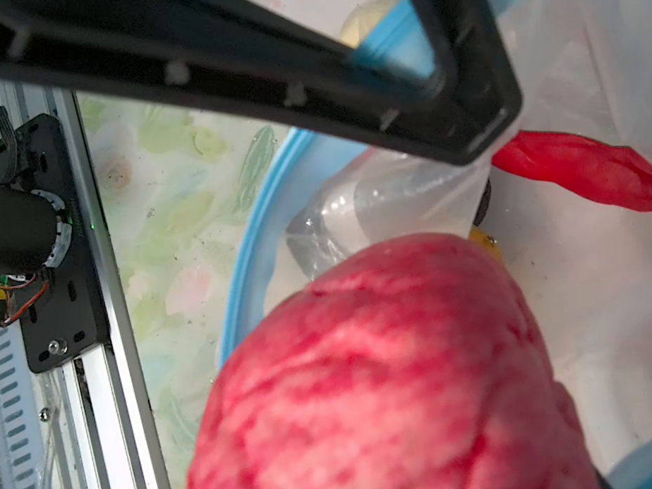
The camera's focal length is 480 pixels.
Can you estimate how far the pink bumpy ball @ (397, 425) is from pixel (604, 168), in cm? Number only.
17.4
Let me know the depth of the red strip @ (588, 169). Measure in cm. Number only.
19.0
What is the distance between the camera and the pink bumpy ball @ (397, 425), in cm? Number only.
6.1
